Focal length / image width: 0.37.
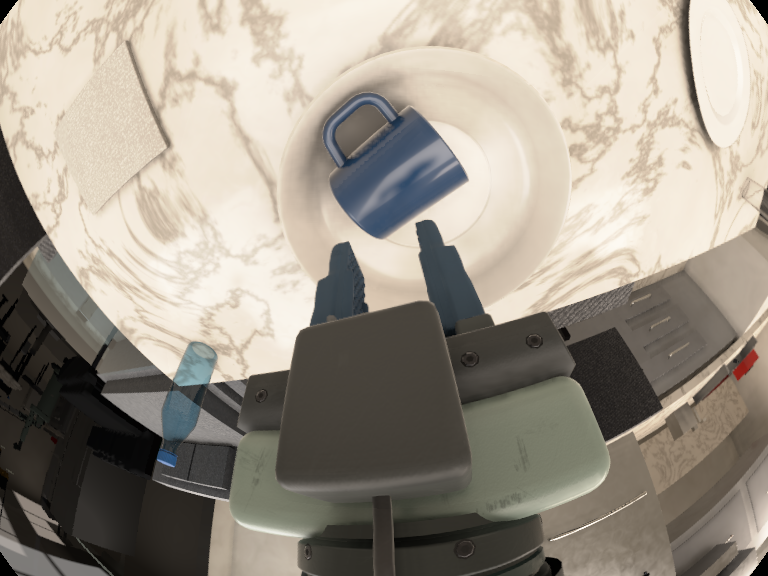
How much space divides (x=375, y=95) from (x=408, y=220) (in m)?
0.109

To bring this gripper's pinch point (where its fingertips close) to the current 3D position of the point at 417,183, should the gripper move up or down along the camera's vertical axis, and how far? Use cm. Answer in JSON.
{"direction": "up", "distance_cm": 5.8}

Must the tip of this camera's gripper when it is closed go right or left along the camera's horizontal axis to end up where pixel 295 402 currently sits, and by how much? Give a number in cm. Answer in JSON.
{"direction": "left", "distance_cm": 1.8}

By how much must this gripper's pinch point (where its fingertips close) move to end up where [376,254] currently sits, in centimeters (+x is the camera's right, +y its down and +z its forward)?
(-1.1, -1.8, 16.6)

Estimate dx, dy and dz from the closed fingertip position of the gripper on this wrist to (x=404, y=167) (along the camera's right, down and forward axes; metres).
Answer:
(0.013, -0.068, 0.035)

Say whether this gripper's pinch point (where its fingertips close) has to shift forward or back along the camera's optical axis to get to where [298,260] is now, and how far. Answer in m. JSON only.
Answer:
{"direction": "forward", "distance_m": 0.100}

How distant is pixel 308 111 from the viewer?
0.173 meters

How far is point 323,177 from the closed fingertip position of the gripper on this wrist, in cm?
14.5

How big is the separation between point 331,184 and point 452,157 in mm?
99

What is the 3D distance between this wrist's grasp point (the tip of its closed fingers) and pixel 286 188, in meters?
0.122

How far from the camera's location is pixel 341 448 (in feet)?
0.122

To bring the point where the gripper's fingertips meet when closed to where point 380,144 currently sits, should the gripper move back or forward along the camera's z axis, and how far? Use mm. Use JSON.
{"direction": "forward", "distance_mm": 38}

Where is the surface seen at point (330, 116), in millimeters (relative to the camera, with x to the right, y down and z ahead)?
(-43, -137, 193)

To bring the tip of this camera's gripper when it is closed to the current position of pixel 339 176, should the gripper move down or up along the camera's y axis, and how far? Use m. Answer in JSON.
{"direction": "up", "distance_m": 0.070}

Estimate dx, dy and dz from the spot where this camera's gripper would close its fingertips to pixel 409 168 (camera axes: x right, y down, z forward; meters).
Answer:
(0.016, -0.067, 0.035)

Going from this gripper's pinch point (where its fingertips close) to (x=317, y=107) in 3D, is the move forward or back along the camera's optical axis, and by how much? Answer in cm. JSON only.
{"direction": "forward", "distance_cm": 1.9}

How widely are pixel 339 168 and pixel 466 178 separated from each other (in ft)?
0.344

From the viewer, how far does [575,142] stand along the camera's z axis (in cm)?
25.0

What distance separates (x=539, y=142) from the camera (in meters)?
0.215

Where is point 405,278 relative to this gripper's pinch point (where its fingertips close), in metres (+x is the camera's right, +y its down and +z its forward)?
(0.024, 0.009, 0.182)
